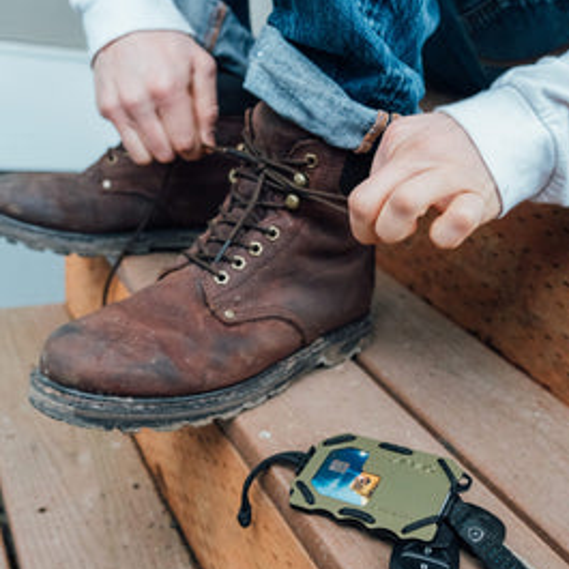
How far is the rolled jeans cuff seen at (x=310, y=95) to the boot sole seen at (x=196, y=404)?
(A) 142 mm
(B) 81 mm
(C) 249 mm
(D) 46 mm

(C)

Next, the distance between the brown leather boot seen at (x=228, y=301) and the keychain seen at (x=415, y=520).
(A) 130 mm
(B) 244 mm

(B)

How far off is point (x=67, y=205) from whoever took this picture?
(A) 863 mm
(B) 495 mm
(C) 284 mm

(A)

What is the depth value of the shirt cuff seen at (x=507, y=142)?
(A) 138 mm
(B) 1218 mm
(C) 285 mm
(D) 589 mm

(D)

